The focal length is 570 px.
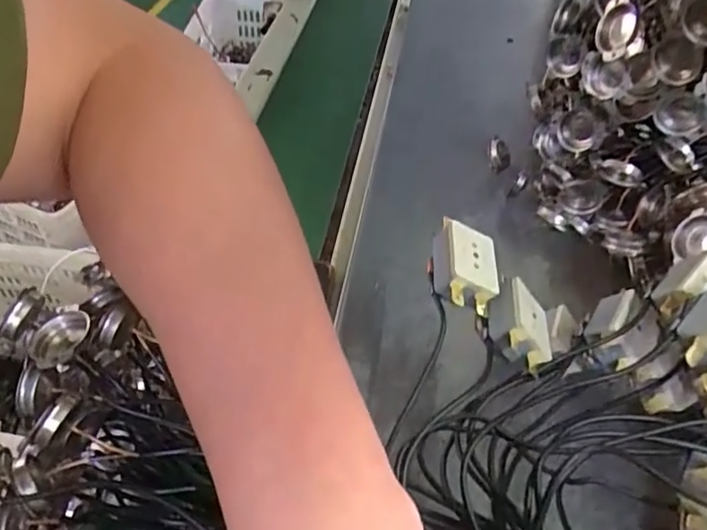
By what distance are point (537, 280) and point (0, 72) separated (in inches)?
13.42

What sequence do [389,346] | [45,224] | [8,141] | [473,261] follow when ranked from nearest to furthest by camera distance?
1. [8,141]
2. [473,261]
3. [389,346]
4. [45,224]

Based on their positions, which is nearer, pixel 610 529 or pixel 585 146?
pixel 610 529

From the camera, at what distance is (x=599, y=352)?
0.287 m

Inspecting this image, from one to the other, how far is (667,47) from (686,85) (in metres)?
0.026

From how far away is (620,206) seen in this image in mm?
400

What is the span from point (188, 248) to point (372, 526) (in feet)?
0.365

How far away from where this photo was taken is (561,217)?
1.341 feet

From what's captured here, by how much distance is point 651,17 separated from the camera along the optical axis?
0.375m

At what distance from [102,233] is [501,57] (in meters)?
0.637

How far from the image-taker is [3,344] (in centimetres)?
104.6

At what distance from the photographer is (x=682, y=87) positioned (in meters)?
0.358

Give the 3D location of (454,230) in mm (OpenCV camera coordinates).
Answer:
(51, -18, 295)

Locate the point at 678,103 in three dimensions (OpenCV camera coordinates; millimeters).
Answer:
(201, -100, 370)

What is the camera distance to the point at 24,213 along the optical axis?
1.014 meters

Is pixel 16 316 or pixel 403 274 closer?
pixel 16 316

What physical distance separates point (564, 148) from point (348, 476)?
1.064 feet

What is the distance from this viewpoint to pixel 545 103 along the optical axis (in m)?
0.449

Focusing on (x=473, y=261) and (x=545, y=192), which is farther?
(x=545, y=192)

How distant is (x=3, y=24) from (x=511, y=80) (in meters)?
0.746

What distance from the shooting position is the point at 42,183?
237 mm

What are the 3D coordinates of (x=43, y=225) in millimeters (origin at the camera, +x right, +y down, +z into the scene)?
(-571, -73, 1009)

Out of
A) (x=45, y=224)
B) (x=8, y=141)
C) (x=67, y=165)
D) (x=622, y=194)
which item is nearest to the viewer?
(x=8, y=141)
